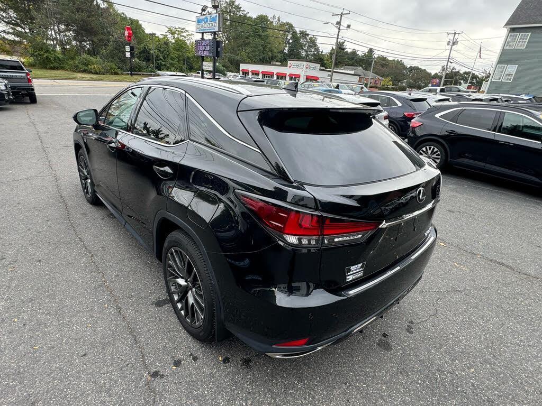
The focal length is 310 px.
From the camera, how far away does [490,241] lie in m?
4.02

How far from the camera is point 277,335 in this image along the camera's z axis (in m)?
1.63

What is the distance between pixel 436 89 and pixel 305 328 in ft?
110

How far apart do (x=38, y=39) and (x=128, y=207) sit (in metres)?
46.3

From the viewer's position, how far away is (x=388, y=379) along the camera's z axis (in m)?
2.02

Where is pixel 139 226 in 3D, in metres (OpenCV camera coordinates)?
(-1.18, 0.21, 2.74)

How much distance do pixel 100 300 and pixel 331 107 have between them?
7.78 ft

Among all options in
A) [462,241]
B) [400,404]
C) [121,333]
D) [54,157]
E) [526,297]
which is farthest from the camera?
[54,157]

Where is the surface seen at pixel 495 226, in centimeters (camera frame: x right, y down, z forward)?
(330, 35, 449)

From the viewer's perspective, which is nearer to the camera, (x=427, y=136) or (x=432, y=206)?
(x=432, y=206)

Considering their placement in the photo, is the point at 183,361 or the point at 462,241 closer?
the point at 183,361

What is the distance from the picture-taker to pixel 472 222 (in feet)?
15.1

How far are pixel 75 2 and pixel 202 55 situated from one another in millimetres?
40103

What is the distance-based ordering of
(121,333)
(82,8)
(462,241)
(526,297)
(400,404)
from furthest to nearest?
1. (82,8)
2. (462,241)
3. (526,297)
4. (121,333)
5. (400,404)

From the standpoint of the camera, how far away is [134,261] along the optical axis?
3084 millimetres

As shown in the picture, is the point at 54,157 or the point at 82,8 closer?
the point at 54,157

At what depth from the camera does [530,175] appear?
5.76 meters

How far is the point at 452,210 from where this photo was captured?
16.4 feet

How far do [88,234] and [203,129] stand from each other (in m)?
2.34

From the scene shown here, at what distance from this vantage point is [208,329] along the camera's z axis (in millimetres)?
2010

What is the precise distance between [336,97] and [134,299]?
2492mm

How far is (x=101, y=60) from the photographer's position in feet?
136

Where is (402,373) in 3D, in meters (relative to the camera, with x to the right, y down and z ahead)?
(0.89, 1.16, 2.08)
